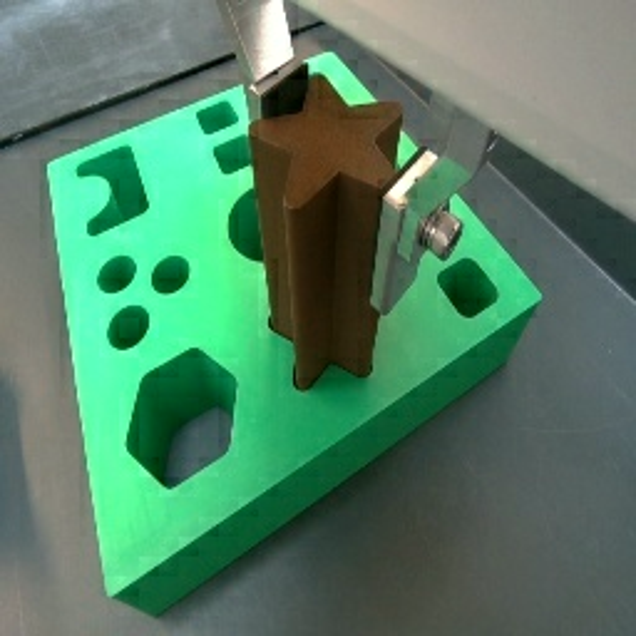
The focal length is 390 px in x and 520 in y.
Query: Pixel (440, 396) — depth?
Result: Approximately 212 mm.
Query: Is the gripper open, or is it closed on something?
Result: Closed on an object
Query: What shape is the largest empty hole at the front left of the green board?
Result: It is a hexagon.
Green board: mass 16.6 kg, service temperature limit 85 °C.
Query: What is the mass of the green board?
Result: The green board has a mass of 16.6 kg.
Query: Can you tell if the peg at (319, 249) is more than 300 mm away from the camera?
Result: No.
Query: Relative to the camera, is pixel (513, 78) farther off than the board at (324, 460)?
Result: No.
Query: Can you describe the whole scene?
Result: A metal gripper holds a brown piece upright at a matching hole in a thick green board. The board has several other cut-outs of various shapes and rests on a dark grey surface.
